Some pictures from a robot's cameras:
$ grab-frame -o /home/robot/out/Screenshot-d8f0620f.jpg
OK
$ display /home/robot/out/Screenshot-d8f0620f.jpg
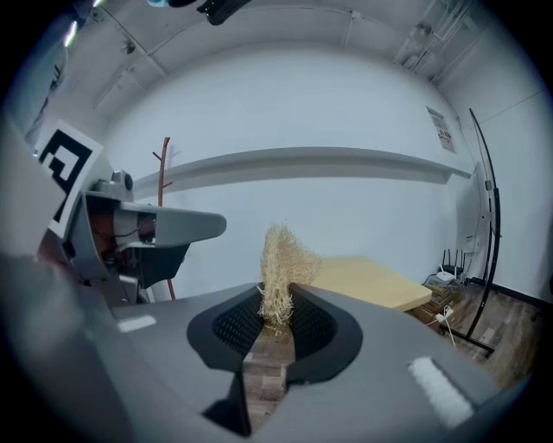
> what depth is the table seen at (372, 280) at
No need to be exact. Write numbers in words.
Forty-eight centimetres
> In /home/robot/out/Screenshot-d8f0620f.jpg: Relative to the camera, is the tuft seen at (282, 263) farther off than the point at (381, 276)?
No
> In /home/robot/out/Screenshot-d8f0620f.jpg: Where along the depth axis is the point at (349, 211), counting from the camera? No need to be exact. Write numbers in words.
Eighty-four centimetres
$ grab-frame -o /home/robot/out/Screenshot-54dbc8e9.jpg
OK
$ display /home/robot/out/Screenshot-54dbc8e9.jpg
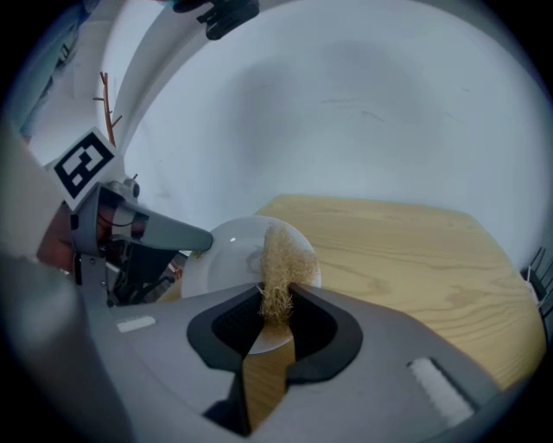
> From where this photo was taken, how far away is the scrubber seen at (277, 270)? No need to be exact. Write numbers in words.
Ten centimetres
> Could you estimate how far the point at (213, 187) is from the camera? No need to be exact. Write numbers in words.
Forty-nine centimetres
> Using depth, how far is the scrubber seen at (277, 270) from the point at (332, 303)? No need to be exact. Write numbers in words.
Five centimetres
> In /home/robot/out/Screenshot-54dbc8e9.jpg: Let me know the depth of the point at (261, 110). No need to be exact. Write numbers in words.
Twenty-seven centimetres
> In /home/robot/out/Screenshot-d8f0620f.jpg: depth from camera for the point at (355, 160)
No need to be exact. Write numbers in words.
Eighty-three centimetres
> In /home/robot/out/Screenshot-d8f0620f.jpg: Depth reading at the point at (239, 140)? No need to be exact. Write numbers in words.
Seventy-six centimetres
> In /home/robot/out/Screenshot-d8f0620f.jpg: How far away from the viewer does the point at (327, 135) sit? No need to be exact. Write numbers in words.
Seventy-one centimetres
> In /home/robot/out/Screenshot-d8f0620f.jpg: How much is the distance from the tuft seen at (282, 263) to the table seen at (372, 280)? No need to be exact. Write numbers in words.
Sixty centimetres
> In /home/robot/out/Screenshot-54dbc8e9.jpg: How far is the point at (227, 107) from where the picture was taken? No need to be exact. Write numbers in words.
Twenty-nine centimetres
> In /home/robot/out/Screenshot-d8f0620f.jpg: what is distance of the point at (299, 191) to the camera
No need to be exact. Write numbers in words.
Eighty-eight centimetres
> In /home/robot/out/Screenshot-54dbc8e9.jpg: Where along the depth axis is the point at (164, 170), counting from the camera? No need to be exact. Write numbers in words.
Sixty centimetres
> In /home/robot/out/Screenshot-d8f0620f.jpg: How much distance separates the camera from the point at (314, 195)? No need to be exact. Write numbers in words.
Eighty-seven centimetres
